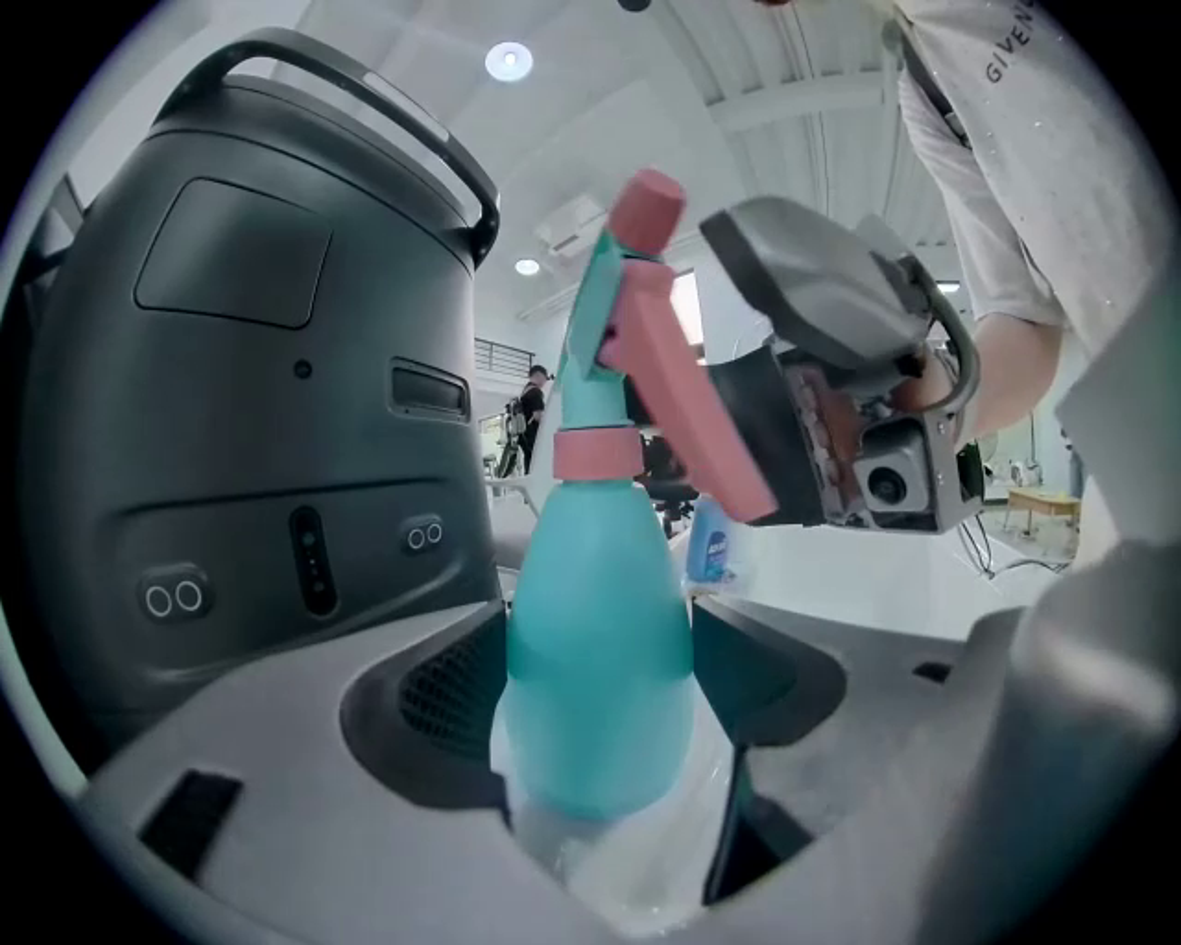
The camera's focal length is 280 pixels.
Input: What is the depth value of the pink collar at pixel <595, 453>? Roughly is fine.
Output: Depth: 0.08 metres.
